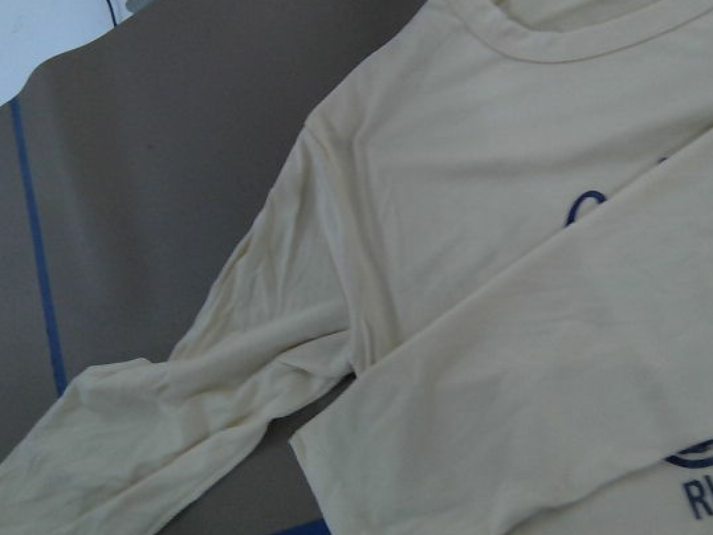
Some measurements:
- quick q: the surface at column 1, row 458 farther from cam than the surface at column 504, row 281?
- yes
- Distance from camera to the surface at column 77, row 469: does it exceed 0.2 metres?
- yes
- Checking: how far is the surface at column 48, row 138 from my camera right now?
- The depth is 0.489 metres.
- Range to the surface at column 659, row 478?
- 0.288 metres or so.
